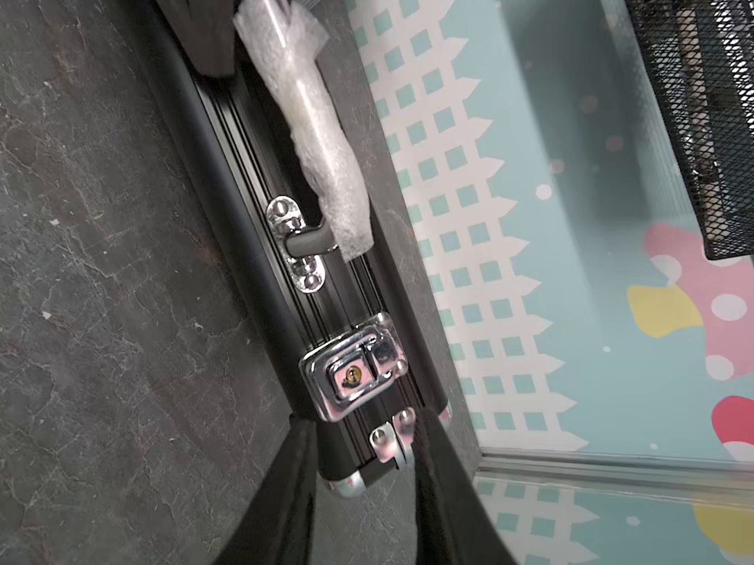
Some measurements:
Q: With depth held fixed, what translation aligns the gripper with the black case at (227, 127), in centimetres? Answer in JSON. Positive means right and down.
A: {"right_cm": -5.1, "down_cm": -5.9}
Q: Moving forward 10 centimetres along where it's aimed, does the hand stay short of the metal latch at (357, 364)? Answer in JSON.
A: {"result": false}
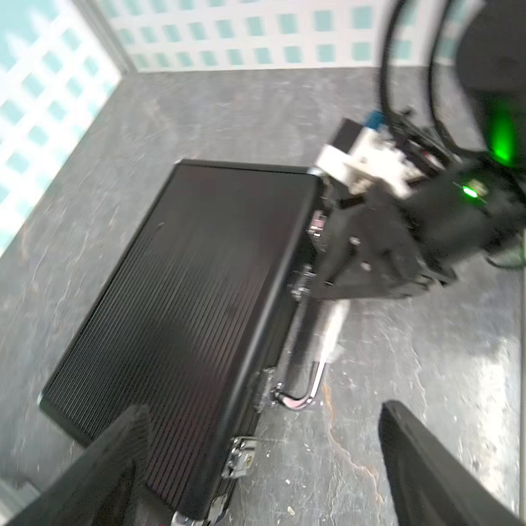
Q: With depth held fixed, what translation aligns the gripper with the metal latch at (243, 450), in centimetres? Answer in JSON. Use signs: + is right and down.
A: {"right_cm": -1.6, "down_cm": 15.0}
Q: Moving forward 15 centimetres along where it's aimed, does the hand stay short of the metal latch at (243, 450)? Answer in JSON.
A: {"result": false}
